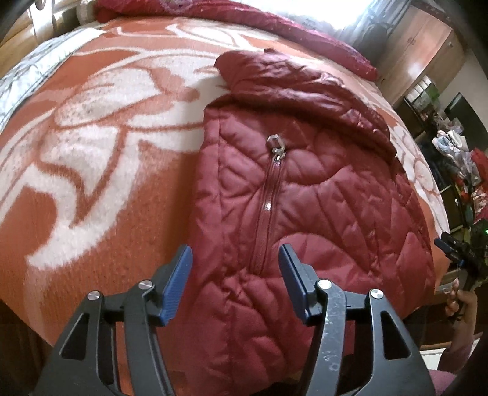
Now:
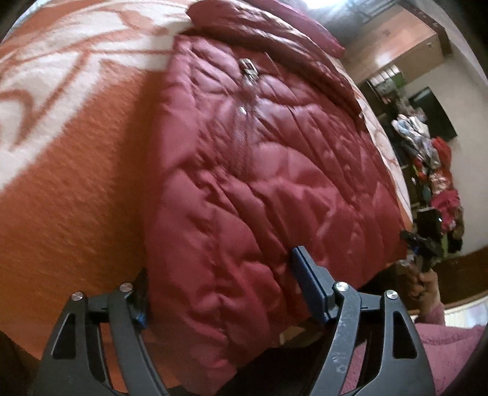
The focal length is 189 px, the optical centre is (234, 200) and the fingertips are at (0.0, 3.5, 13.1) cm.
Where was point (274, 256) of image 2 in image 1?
[280, 331]
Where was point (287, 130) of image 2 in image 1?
[308, 217]
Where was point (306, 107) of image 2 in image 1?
[333, 177]
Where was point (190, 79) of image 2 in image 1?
[218, 182]
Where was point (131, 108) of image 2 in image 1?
[171, 201]
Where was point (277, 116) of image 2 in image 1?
[299, 203]
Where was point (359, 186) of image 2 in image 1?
[383, 248]
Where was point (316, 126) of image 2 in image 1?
[341, 198]
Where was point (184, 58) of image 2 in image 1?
[212, 152]
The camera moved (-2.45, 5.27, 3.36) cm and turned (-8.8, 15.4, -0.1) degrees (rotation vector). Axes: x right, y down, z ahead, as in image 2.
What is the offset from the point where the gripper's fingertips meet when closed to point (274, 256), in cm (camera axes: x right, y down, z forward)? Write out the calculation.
Match in image 1: (280, 331)
Lens distortion: too large to triangulate
Depth ≈ 10.5 cm
Right of the camera ≈ 2.3 cm
Down from the camera ≈ 3.3 cm
Offset = (right, down, depth) - fingertips = (2.3, 3.3, 10.5) - (0.0, 3.5, 13.1) = (2.3, -0.2, -2.6) cm
Between the fingers? maybe
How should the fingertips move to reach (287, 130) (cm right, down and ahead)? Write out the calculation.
Match in image 1: (308, 217)
Lens distortion: too large to triangulate
Depth ≈ 16.3 cm
Right of the camera ≈ 4.9 cm
Down from the camera ≈ -6.5 cm
Offset = (right, down, depth) - fingertips = (4.9, -6.5, 16.3) - (0.0, 3.5, 13.1) = (4.9, -10.0, 3.2) cm
Between the fingers? no
